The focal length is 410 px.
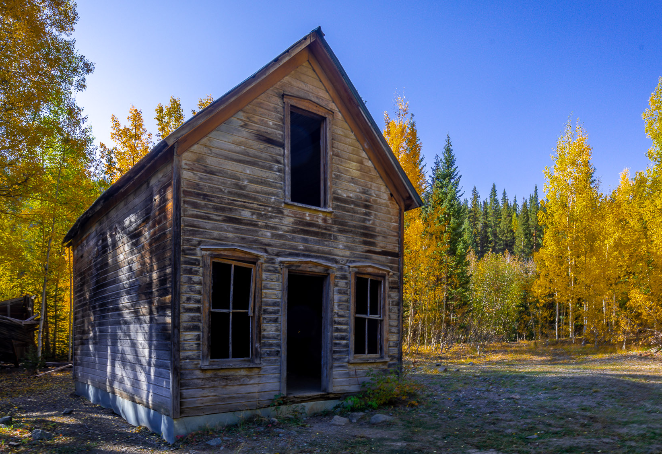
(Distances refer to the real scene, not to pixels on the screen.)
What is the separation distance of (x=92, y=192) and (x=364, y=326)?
51.4 ft

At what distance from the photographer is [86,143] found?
16575mm

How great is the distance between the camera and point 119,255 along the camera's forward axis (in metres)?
9.85

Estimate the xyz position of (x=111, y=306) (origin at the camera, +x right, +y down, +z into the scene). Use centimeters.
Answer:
(-557, 201, 1009)

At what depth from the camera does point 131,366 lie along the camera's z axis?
867cm

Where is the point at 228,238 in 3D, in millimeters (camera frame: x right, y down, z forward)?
(-2024, 241, 7993)

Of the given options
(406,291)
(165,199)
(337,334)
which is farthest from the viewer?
(406,291)

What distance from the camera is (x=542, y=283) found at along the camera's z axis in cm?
2160

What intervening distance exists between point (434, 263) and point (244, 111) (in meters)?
14.4

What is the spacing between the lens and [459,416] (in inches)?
334

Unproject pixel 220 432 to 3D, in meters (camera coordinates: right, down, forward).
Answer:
(-1.99, 3.72, 7.14)

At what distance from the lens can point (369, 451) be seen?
6300 millimetres

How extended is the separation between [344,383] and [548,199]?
18.3 meters

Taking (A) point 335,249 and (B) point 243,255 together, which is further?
(A) point 335,249

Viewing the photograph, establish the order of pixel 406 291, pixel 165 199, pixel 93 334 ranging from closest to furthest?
1. pixel 165 199
2. pixel 93 334
3. pixel 406 291

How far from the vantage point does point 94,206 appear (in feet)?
34.5

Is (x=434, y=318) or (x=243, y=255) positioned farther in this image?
(x=434, y=318)

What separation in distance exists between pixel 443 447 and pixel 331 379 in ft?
10.3

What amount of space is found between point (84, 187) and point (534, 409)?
19316 millimetres

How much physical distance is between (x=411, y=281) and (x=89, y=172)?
16.0 meters

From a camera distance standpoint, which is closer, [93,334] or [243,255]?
[243,255]

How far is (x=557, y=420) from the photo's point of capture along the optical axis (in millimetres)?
7932

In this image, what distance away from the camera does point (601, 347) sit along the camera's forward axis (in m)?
20.7
